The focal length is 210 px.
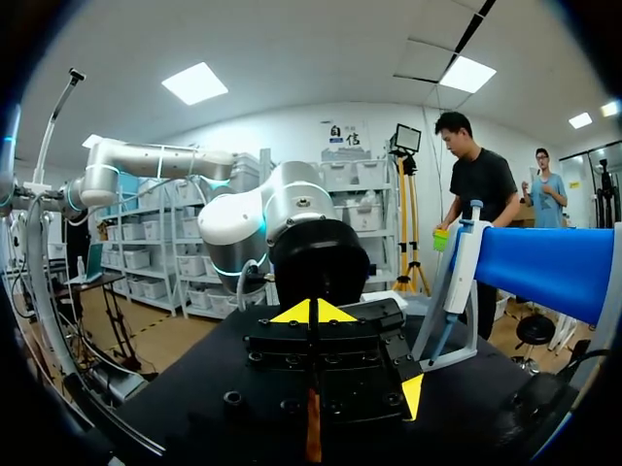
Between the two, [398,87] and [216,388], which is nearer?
[216,388]

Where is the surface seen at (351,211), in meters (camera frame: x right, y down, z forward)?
(0.310, -0.136, 1.733)

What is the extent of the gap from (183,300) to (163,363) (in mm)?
1046

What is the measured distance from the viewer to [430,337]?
1.247 feet

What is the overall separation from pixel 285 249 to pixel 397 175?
1.858 metres

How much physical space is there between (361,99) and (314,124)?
0.720m

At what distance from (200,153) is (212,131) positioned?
254.6 centimetres

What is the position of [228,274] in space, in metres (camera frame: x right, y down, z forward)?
(-0.136, 0.074, 0.297)

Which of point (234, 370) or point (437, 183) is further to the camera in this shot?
point (437, 183)

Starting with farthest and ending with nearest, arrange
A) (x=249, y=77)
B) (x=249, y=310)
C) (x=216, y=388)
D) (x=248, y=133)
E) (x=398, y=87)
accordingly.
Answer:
1. (x=248, y=133)
2. (x=398, y=87)
3. (x=249, y=77)
4. (x=249, y=310)
5. (x=216, y=388)

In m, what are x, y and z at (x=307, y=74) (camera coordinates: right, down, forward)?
(-0.080, -1.635, 1.750)

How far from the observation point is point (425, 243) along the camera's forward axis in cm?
223.1

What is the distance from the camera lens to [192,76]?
137.0 cm

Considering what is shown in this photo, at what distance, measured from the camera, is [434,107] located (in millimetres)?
2215

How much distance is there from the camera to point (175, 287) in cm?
208.3

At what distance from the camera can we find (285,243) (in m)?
0.134

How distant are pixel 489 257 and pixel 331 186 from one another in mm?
1664

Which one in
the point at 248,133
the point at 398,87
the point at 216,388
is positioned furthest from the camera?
the point at 248,133

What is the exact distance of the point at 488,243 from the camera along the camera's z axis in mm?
186

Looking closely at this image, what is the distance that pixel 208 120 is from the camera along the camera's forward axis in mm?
2408

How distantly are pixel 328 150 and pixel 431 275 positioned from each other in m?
2.001

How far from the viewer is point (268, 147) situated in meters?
2.398
